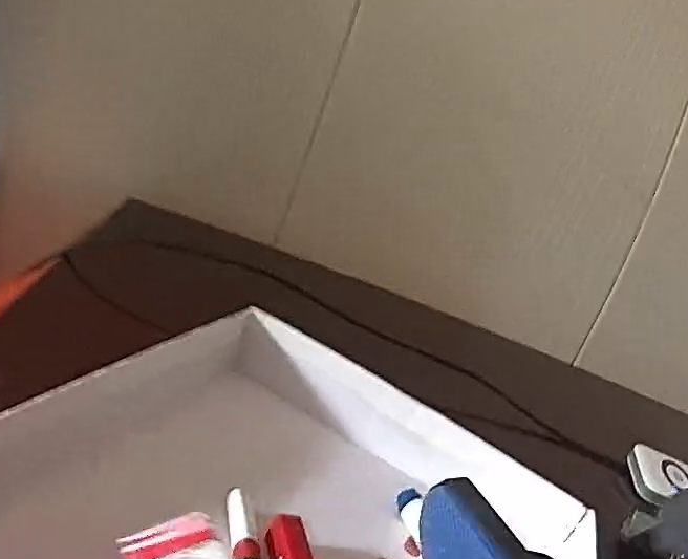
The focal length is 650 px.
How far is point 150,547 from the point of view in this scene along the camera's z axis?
21.0 cm

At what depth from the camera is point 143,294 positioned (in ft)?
1.476

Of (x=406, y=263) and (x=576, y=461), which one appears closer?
(x=576, y=461)

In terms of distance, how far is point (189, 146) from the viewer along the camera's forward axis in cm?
66.5

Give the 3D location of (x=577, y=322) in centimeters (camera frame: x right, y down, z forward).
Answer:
(28.3, 4.7, 73.9)

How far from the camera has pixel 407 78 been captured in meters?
0.650

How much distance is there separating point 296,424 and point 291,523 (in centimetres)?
11.0

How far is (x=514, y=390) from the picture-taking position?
0.574 metres

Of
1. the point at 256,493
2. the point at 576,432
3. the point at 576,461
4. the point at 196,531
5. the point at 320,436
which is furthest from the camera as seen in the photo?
the point at 576,432

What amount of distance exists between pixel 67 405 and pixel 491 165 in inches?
21.33

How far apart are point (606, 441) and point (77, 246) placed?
502mm

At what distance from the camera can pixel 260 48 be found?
63.6cm

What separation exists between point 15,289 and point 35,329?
60 mm

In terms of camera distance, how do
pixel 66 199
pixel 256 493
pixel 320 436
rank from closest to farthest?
pixel 256 493 → pixel 320 436 → pixel 66 199

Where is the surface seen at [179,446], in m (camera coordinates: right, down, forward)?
(-0.080, 0.083, 0.307)

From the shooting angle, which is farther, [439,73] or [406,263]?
[406,263]

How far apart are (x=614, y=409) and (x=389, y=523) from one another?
43.1cm

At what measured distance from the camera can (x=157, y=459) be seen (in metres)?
0.291

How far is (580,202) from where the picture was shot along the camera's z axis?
0.695 m

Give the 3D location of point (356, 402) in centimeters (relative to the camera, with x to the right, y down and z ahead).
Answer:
(0.9, 7.2, 38.4)

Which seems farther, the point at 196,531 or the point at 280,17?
the point at 280,17

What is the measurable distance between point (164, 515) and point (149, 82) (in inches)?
20.04

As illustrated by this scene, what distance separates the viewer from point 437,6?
627 mm
